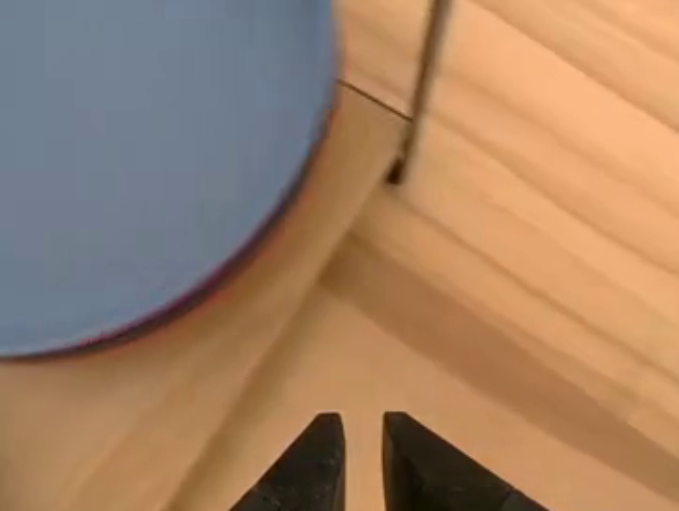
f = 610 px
Only counting the approach direction, the grey plate at (8,154) is forward of the fingertip plane by 0.117 m.
The lateral shift required before the jaws line up with the grey plate at (8,154) is 0.114 m left.
Per the wrist feed, pointing the jaws at the grey plate at (8,154) needs a move up.
